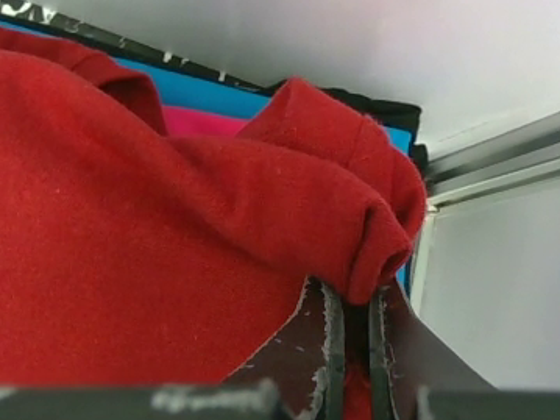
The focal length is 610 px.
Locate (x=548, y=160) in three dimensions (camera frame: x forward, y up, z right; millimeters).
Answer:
(330, 28, 152)

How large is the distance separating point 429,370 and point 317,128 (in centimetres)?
7.4

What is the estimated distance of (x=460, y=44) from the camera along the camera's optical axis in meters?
0.282

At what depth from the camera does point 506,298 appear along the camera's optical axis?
1.177 feet

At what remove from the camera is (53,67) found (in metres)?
0.171

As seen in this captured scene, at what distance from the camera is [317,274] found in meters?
0.131

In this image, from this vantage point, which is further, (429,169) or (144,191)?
(429,169)

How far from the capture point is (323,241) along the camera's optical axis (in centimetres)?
12.8

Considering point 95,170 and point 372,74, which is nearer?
point 95,170

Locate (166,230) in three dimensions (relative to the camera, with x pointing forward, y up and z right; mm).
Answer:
(154, -5, -27)

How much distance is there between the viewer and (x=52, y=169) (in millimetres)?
160

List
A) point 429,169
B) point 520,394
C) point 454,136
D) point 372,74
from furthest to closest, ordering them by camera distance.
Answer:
point 429,169
point 454,136
point 372,74
point 520,394

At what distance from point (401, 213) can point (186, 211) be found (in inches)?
2.06

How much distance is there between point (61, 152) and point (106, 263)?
3.1cm

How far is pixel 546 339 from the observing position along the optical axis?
12.55 inches

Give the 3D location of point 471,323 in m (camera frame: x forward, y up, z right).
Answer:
(0.386, -0.074, 0.125)

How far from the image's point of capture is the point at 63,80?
0.545 feet

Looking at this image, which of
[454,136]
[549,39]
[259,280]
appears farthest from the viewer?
[454,136]

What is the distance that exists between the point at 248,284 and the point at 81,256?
41mm

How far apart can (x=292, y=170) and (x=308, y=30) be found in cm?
19.0

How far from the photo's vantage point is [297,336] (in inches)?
3.95

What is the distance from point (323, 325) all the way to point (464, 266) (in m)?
0.328

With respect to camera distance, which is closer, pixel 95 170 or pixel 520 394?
pixel 520 394
